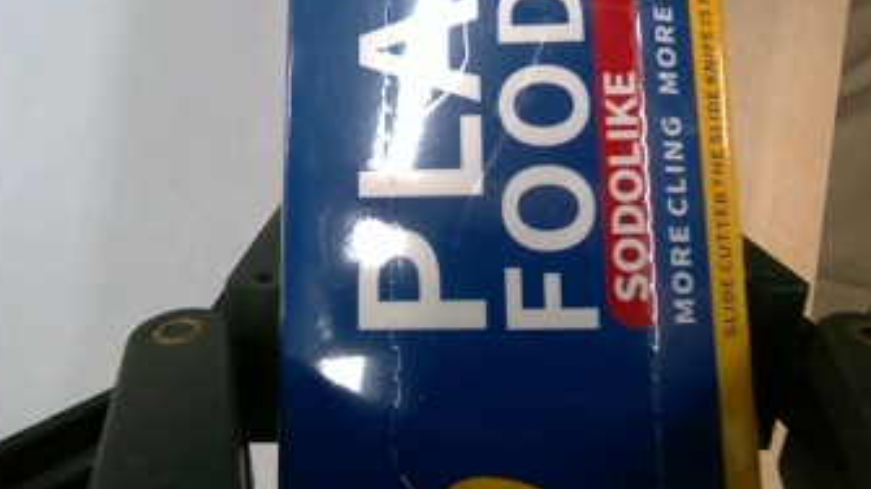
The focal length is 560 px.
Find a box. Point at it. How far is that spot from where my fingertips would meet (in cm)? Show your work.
Where the fingertips would meet: pixel (480, 253), depth ≈ 11.2 cm
Box: pixel (503, 170), depth ≈ 7.6 cm
Ahead = object depth - fingertip depth = 7.6 - 11.2 = -3.6 cm
Right of the fingertips ≈ 0.0 cm
Down from the fingertips ≈ -1.3 cm
Total distance = √(ahead² + right² + down²) = √((-3.6)² + 0.0² + (-1.3)²) = 3.8 cm
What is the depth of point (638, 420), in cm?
6.8
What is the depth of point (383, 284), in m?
0.074
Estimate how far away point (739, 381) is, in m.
0.069
